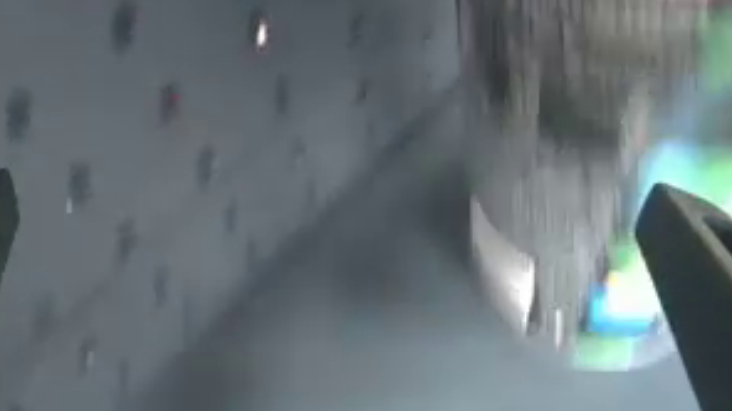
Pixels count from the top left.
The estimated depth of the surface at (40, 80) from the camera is 5.2 in.
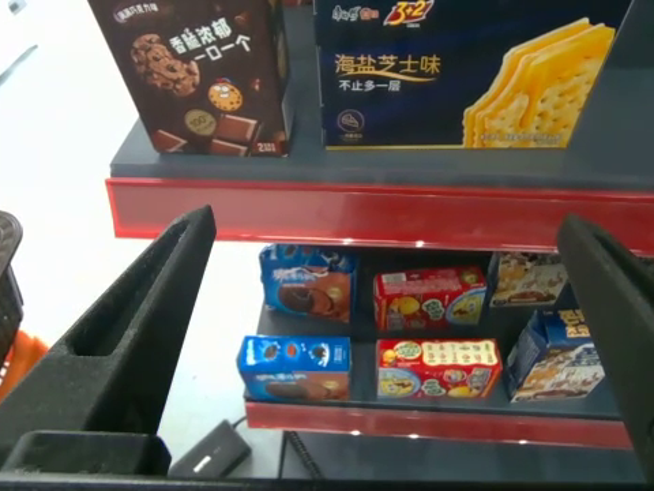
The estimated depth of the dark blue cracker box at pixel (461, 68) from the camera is 9.7 in.
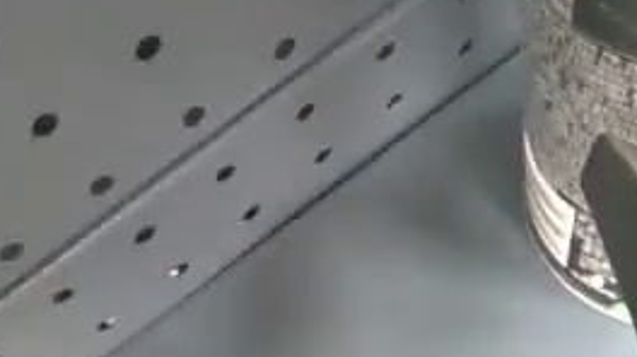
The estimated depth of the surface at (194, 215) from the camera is 7.7 in.
